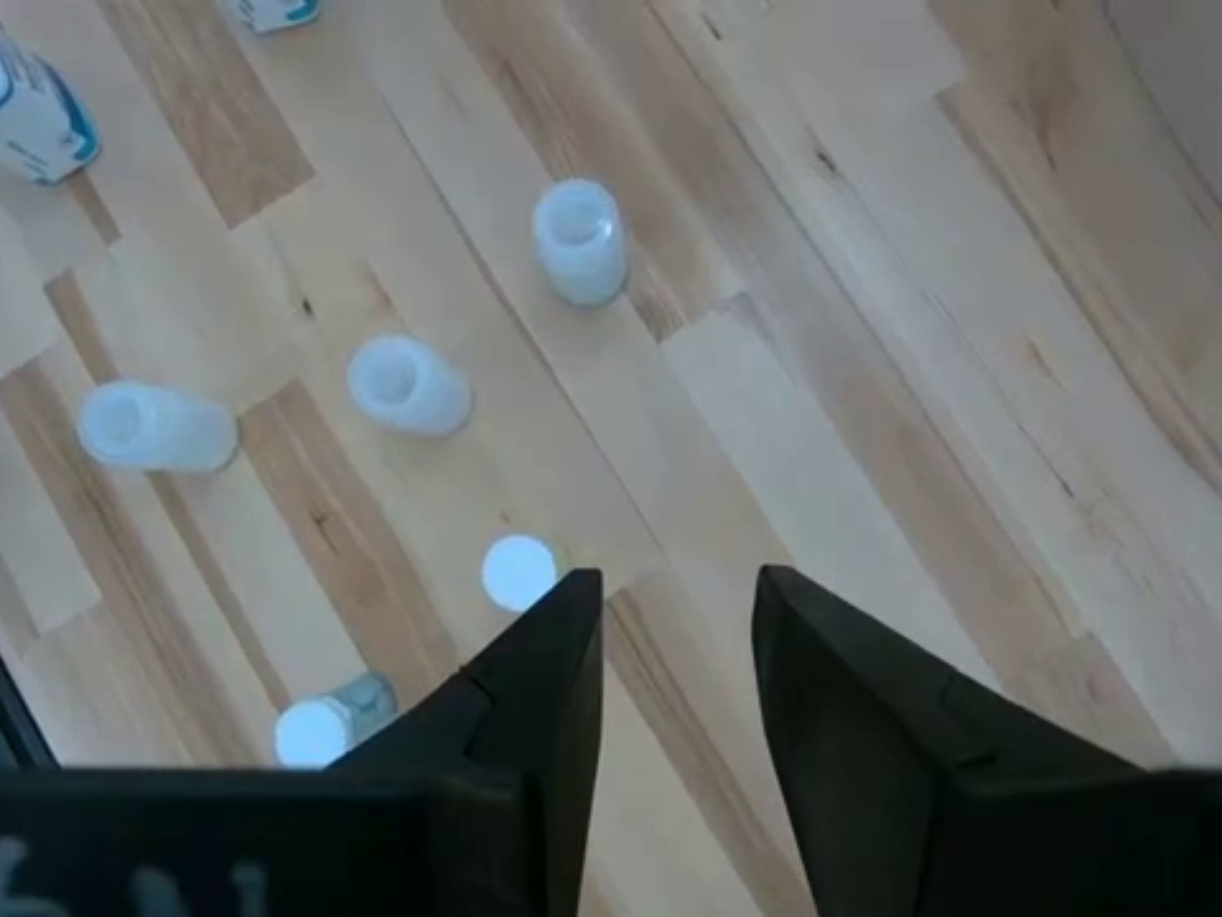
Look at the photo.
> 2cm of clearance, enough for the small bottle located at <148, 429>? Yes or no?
no
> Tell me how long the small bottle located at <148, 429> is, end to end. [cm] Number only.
6.1
